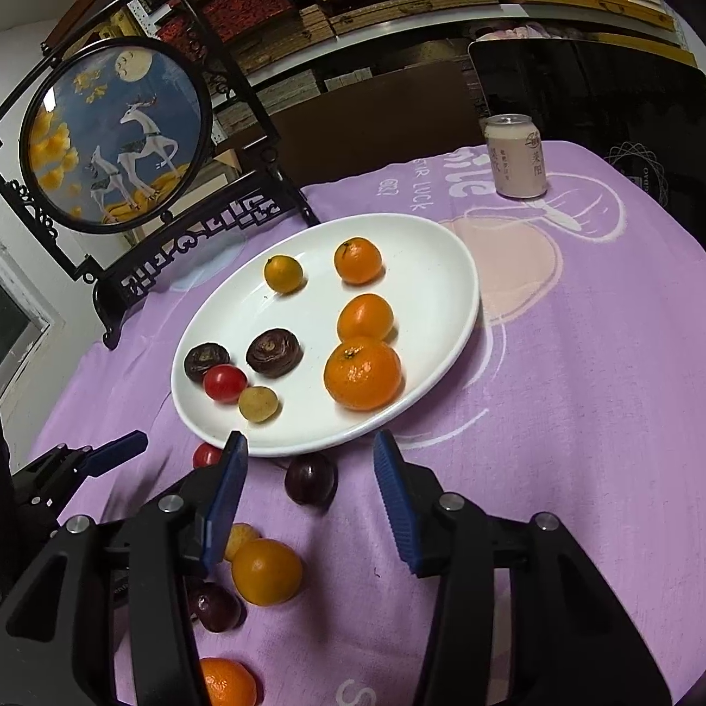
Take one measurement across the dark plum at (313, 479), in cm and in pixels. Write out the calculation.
Physical size ≈ 2.9 cm
Opposite edges: (285, 473), (338, 485)
Size in the image = √((338 - 285)² + (485 - 473)²) = 54 px
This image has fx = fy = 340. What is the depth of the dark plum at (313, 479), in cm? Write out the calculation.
Distance = focal length · physical size / size in the image = 340 · 2.9 / 54 = 18.3 cm
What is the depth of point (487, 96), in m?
0.626
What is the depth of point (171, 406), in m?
0.294
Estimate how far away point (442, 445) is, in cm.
17.0
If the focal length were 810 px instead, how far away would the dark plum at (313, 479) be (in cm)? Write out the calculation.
Distance = focal length · physical size / size in the image = 810 · 2.9 / 54 = 43.5 cm
